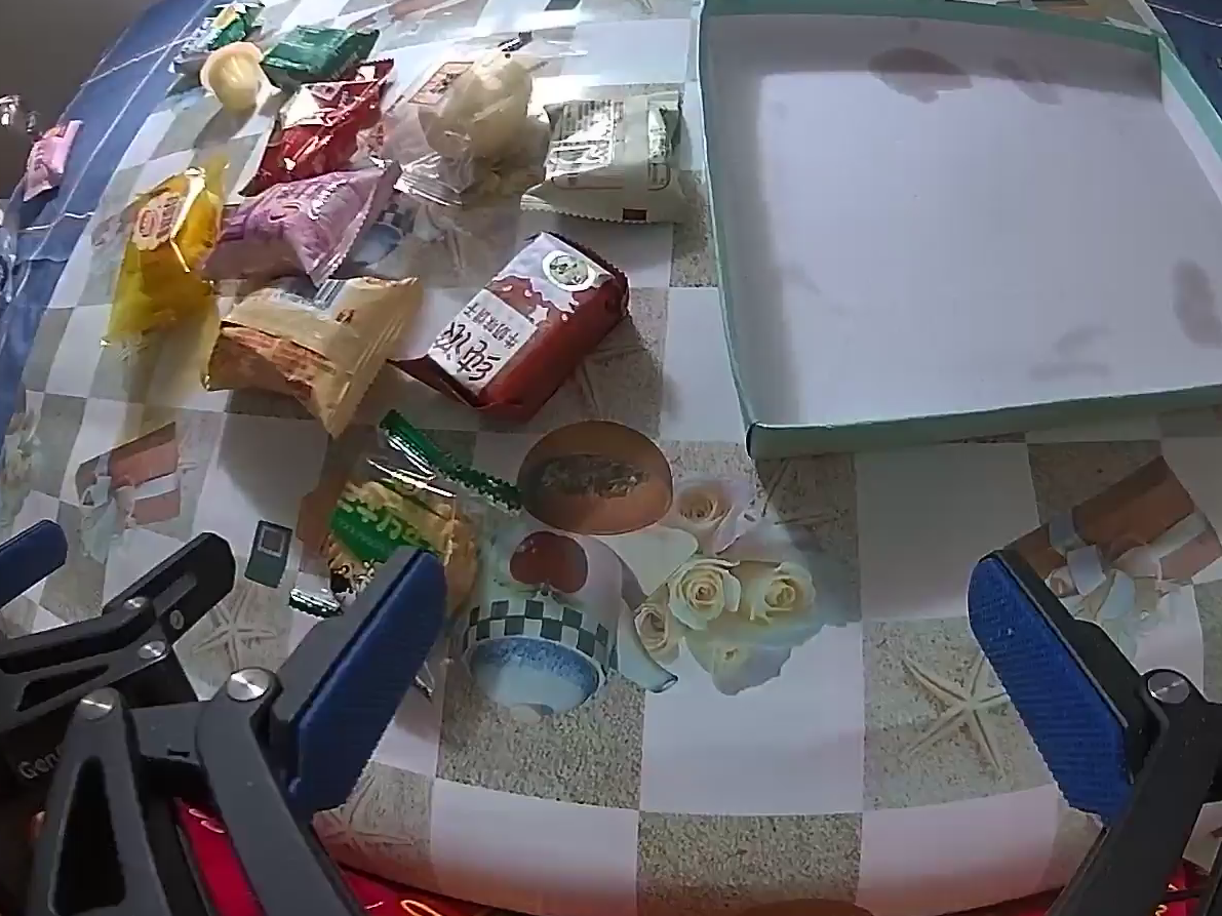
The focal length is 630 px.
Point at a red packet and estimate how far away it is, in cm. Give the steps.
Position in the image: (522, 331)
Edges: (454, 397), (608, 259)
Size in the image = sqrt((608 - 454)**2 + (397 - 259)**2) = 207 px
Real size ~ 7.1 cm
Distance from the camera = focal length * real size / size in the image = 630 * 7.1 / 207 = 21.6 cm
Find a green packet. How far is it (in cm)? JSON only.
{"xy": [394, 521], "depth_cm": 17.9}
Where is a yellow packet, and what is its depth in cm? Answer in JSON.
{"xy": [163, 254], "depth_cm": 21.8}
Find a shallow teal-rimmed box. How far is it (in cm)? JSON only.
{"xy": [1040, 419], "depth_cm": 19.2}
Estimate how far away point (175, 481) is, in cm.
20.7
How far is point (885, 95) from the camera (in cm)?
28.3
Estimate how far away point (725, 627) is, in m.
0.18
